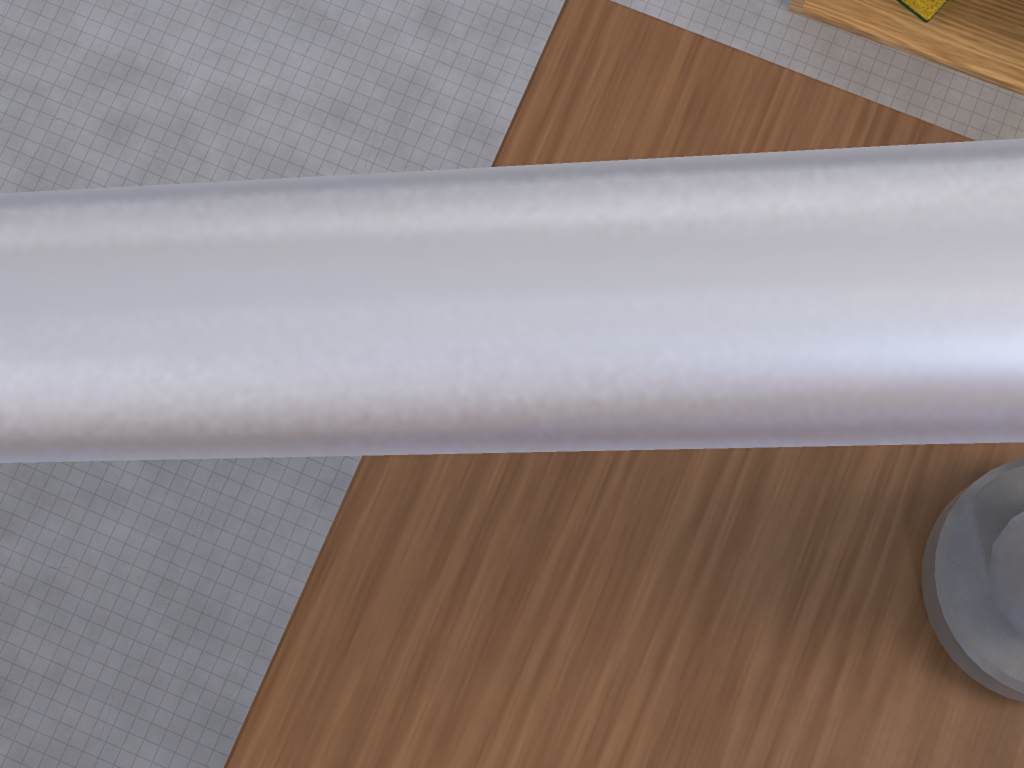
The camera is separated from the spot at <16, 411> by 415 millimeters.
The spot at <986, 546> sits 828 millimeters from the camera.
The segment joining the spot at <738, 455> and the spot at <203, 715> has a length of 969 millimeters.
